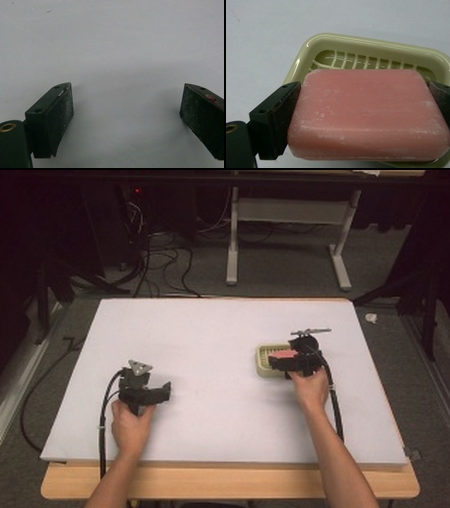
Not the pixel distance, the real one: how far is the surface at column 254, row 100 from the slatted soap dish at pixel column 444, row 64? [cm] No need to be exact. Just the number. 17
Find which of the slatted soap dish at pixel column 444, row 64 and the surface at column 392, row 125 lies farther from the camera. slatted soap dish at pixel column 444, row 64
In this picture, how far from the camera is the surface at column 273, row 78? [cm] No need to be exact. Just the number. 17
Is the surface at column 295, row 24 located more distant from the camera compared to the surface at column 362, row 40? (Y/N) Y
What's the distance to the surface at column 270, row 91 from the camera position? [cm] No need to be exact. Just the number. 16
Can you estimate how far the surface at column 392, row 125 is from the surface at column 273, row 78? [cm] No need to be exact. Just the number. 14
Estimate depth: the surface at column 231, row 101. [cm] No need to be exact. Just the number. 17
